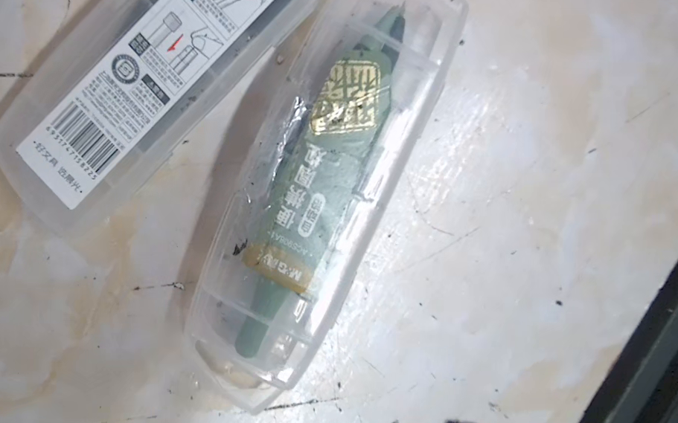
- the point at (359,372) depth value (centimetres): 19
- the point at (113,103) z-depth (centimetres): 14
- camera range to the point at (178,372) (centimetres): 17
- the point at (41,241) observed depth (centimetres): 15
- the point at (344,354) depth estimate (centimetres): 18
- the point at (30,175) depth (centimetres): 13
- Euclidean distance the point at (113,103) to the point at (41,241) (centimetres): 5
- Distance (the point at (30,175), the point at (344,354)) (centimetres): 12
